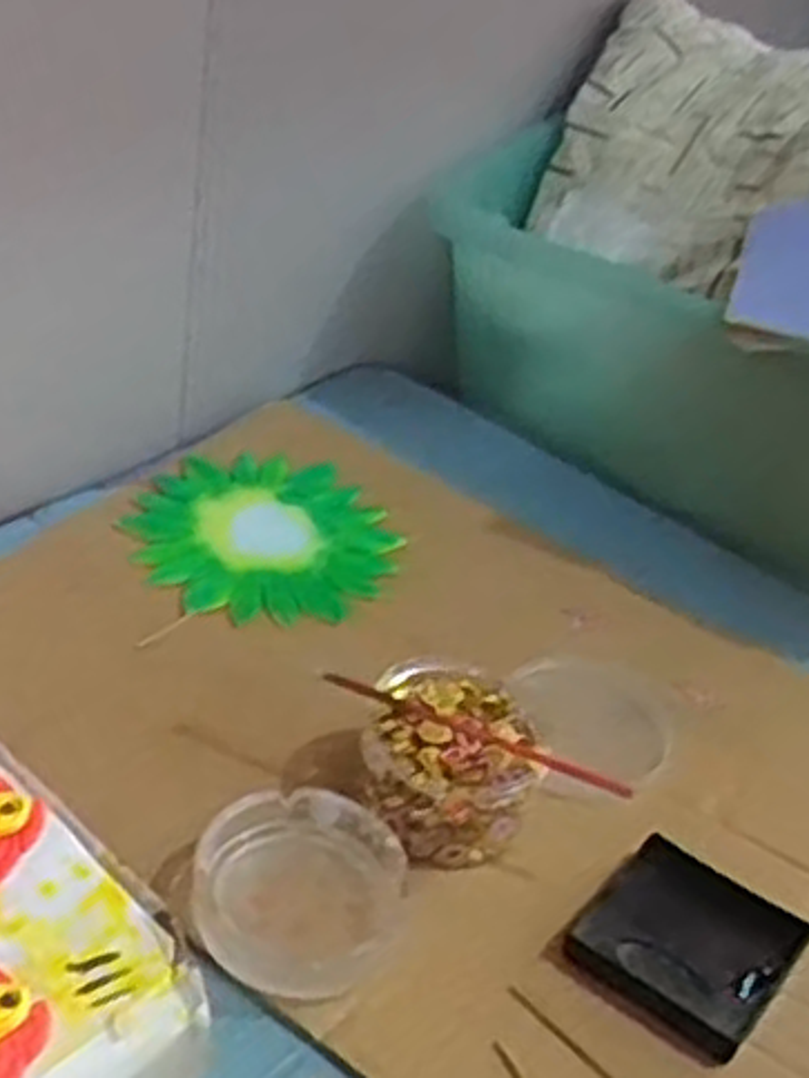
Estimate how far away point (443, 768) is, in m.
0.711
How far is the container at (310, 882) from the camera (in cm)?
67.3
